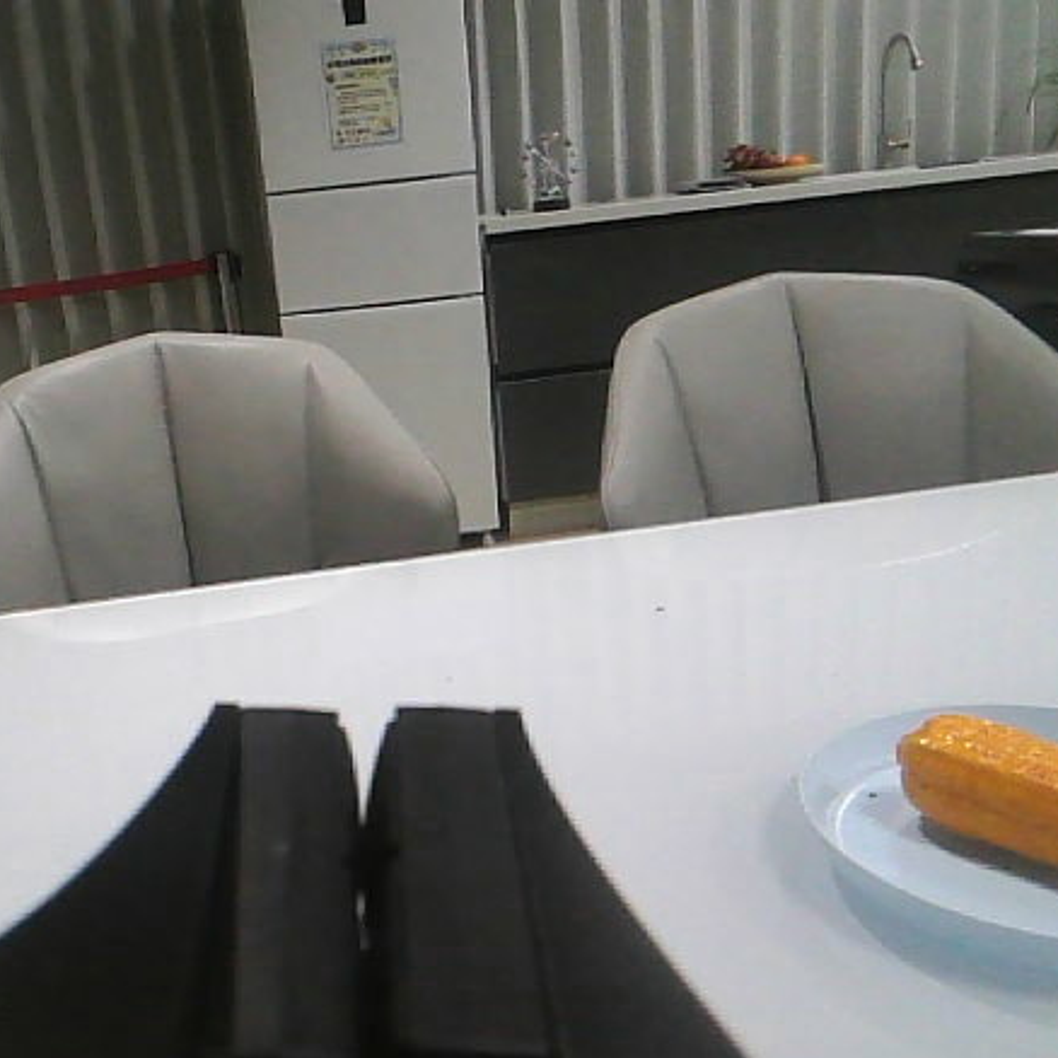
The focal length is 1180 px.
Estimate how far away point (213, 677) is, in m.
0.731
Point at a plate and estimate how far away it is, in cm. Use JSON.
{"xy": [974, 892], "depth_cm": 44.7}
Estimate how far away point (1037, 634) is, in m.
0.670
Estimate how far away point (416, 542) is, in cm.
109.9
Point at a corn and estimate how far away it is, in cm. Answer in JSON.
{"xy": [996, 783], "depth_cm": 45.5}
